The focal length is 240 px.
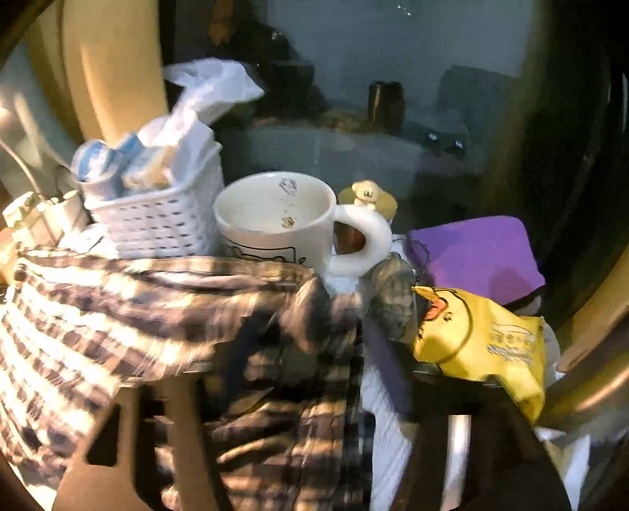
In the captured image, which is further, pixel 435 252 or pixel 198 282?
pixel 435 252

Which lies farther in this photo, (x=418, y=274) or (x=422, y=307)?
(x=418, y=274)

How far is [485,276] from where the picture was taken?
19.8 cm

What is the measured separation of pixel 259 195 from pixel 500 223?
0.983 feet

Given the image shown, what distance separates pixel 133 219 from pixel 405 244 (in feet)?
0.823

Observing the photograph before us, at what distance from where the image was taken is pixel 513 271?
199 mm

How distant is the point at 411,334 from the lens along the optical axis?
147 millimetres

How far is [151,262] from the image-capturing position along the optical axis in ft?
0.514

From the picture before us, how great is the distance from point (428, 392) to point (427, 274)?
0.153m

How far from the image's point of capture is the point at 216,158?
0.576 ft

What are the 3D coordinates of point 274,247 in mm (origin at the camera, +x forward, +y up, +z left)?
(159, 8, 23)

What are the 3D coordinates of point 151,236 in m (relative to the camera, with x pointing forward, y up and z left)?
(0.145, 0.016, 0.112)

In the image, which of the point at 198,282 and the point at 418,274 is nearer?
the point at 198,282

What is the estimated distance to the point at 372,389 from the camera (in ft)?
0.490

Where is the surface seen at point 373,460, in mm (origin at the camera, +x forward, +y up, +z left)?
(112, -130, -41)

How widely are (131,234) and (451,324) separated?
0.223 metres

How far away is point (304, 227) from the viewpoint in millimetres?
158

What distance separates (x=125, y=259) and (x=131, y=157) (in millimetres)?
85

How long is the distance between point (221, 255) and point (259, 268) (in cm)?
4.5

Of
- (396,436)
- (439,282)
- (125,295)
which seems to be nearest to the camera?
(396,436)

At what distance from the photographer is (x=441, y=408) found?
6.1 centimetres

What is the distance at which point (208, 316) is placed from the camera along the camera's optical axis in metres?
0.139

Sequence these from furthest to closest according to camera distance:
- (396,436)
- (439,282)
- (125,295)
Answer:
(439,282) → (125,295) → (396,436)
